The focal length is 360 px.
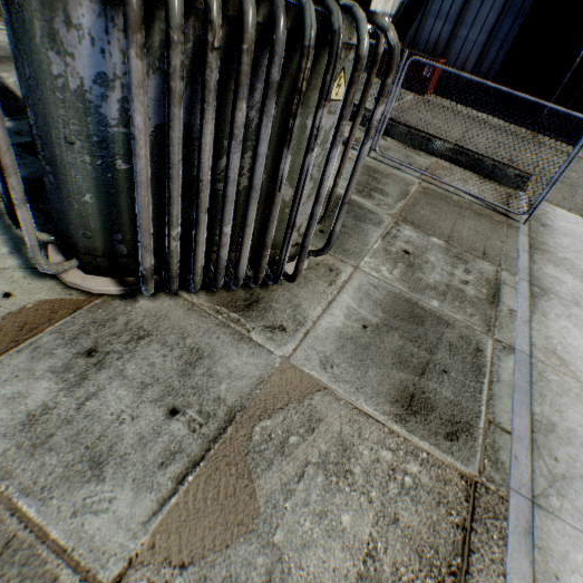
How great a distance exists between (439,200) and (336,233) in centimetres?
434

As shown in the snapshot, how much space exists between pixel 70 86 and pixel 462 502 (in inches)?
168

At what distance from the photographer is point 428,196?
733 cm

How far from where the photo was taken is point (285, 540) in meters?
2.52

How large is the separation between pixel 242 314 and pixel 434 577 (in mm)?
2667

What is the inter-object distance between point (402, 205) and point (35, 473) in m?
6.41

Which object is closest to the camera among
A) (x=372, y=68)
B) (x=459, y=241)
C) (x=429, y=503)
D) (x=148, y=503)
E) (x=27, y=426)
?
(x=148, y=503)

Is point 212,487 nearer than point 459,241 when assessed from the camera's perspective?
Yes

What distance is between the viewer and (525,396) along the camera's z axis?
3898mm

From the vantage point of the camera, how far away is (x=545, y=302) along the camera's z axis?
5.35 meters

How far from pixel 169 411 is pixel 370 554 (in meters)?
1.81

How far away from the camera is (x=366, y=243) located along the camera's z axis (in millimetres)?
5457

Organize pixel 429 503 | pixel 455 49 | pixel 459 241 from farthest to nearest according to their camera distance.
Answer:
pixel 455 49
pixel 459 241
pixel 429 503

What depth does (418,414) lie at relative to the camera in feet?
11.3

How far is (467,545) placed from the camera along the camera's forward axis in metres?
2.72

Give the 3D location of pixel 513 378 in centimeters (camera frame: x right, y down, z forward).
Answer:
(256, 99, 405)

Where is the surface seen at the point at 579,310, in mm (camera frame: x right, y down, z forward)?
(4489, 288, 5401)

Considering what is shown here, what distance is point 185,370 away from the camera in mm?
3270

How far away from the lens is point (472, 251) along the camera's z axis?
602 centimetres

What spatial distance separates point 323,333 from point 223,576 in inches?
87.2

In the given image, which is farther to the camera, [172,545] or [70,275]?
[70,275]

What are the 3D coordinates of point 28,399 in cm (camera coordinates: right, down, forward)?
(-198, 81, 283)

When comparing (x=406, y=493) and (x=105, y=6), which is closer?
(x=105, y=6)
